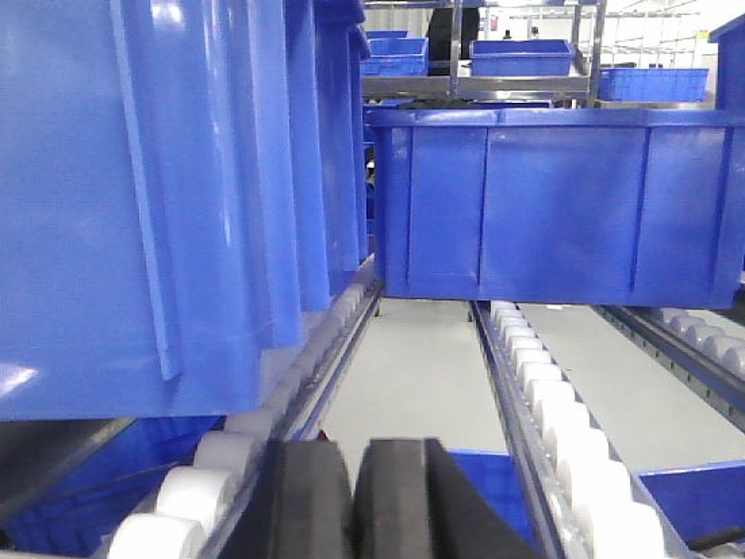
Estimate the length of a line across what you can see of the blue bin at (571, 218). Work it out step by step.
Real size ≈ 16.6 cm
Endpoints: (570, 300), (573, 111)
Size in pixels = √((573 - 570)² + (300 - 111)²) = 189 px
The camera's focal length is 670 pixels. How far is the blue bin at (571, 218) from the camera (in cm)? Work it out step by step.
Distance from the camera = focal length · real size / size in pixels = 670 · 16.6 / 189 = 58.8 cm
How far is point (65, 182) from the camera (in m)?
0.22
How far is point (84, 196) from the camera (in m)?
0.22
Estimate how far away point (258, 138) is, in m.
0.24
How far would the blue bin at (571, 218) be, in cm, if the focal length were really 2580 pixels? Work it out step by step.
Distance from the camera = focal length · real size / size in pixels = 2580 · 16.6 / 189 = 226.6 cm
